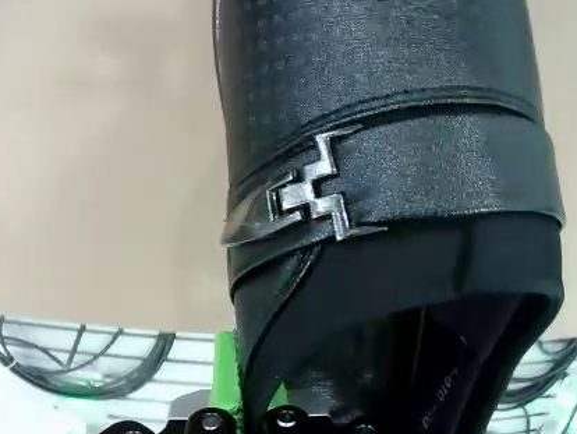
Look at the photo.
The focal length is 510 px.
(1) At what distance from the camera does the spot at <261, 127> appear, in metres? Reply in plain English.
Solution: Along the camera's viewing axis, the spot at <261, 127> is 0.114m out.
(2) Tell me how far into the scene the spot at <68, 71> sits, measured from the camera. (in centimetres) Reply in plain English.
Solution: Measured from the camera, the spot at <68, 71> is 29.3cm away.
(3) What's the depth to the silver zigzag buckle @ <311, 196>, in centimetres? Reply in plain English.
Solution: Measured from the camera, the silver zigzag buckle @ <311, 196> is 10.2cm away.
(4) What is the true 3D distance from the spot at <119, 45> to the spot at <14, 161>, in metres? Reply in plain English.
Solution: From the spot at <119, 45> to the spot at <14, 161> it is 0.108m.
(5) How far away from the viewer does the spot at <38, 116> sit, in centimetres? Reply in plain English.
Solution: Along the camera's viewing axis, the spot at <38, 116> is 30.0cm out.
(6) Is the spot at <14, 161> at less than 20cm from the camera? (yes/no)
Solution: no
